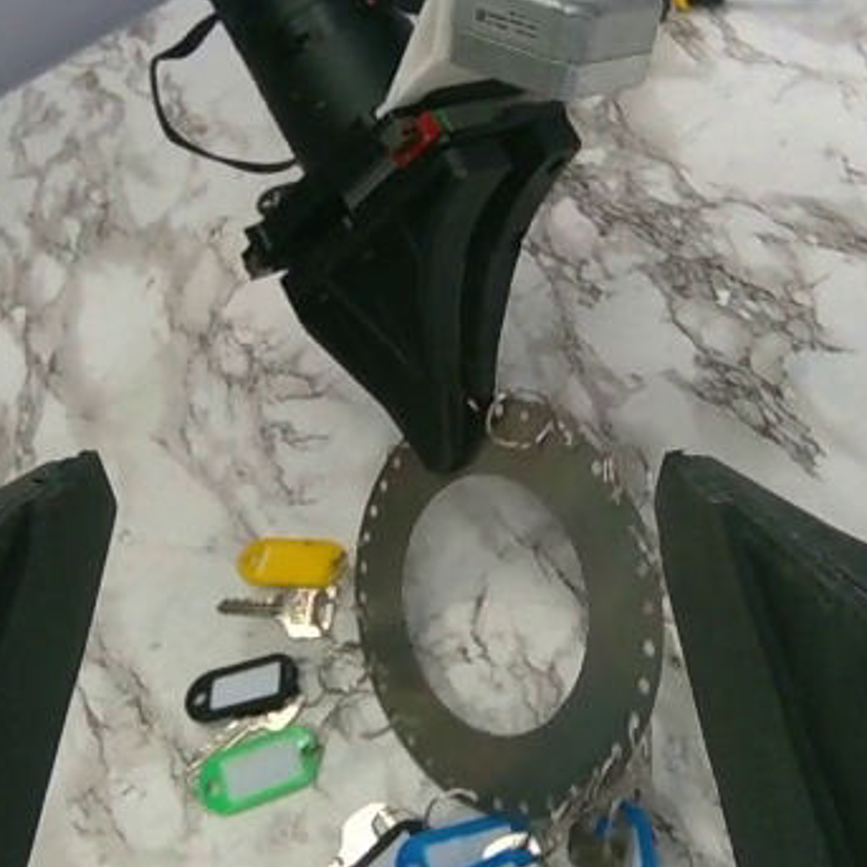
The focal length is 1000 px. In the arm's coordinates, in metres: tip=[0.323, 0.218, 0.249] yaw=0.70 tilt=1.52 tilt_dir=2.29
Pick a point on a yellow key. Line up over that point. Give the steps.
Yellow key: pixel (276, 559)
Going straight down, the gripper lands at: (581, 797)
Gap right in the image ≈ -0.120 m
Gap up in the image ≈ 0.106 m
Image right, in the arm's axes = (cos(yaw), sin(yaw)) = (cos(0.70), sin(0.70)) = (0.765, 0.644)
Image up, in the arm's axes = (-sin(yaw), cos(yaw)) = (-0.644, 0.765)
Move = gap right * image right + gap up * image up = -0.120 * (0.765, 0.644) + 0.106 * (-0.644, 0.765) = (-0.160, 0.004) m
Target = tip + move = (0.323, 0.218) + (-0.160, 0.004) = (0.163, 0.222) m
Length of the move = sqrt((-0.160)^2 + 0.004^2) = 0.160 m
Lined up before the move (within 0.02 m)? 0.160 >= 0.02, so no
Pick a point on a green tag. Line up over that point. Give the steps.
Green tag: pixel (276, 762)
Going straight down, the gripper lands at: (581, 797)
Gap right in the image ≈ -0.117 m
Gap up in the image ≈ 0.028 m
Image right, in the arm's axes = (cos(yaw), sin(yaw)) = (cos(0.70), sin(0.70)) = (0.765, 0.644)
Image up, in the arm's axes = (-sin(yaw), cos(yaw)) = (-0.644, 0.765)
Move = gap right * image right + gap up * image up = -0.117 * (0.765, 0.644) + 0.028 * (-0.644, 0.765) = (-0.108, -0.054) m
Target = tip + move = (0.323, 0.218) + (-0.108, -0.054) = (0.215, 0.164) m
Length of the move = sqrt((-0.108)^2 + (-0.054)^2) = 0.121 m
Lined up before the move (within 0.02 m)? 0.121 >= 0.02, so no
